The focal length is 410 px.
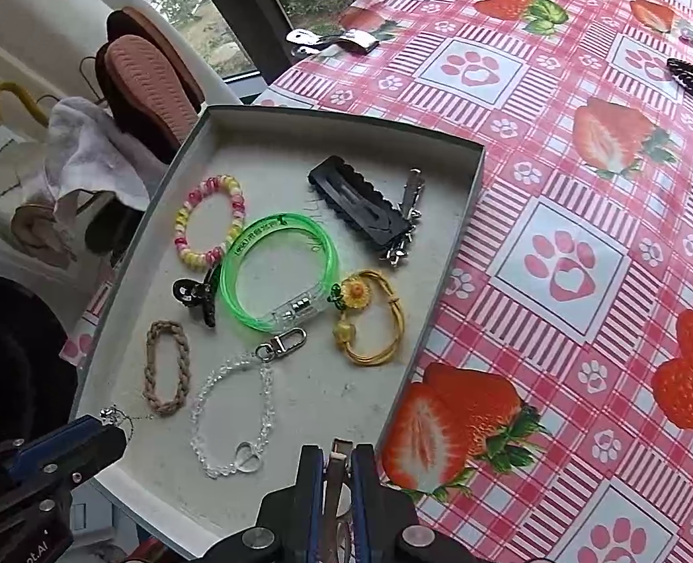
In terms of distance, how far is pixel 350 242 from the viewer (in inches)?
10.27

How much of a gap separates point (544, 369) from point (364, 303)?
11.4cm

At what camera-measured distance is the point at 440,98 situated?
0.290 metres

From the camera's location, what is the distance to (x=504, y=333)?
22.5 centimetres

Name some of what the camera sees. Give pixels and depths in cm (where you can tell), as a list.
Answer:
- cloth (608,316): 21.3 cm
- thin metal hair clip (334,501)

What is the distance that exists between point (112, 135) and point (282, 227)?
38.2 centimetres

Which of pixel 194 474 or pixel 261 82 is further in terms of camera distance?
pixel 261 82

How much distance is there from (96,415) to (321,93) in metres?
0.321

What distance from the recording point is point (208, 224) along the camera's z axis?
295mm

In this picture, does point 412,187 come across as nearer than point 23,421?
Yes

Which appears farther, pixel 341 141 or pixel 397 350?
pixel 341 141

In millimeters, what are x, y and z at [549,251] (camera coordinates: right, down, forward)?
(126, -23, 233)

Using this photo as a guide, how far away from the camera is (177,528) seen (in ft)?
0.703

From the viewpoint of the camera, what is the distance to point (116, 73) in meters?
0.401

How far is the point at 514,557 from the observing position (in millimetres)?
182

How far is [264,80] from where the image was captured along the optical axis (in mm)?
825

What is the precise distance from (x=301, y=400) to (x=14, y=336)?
0.654 meters

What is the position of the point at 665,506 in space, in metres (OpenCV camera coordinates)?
(0.200, 0.123, 0.164)
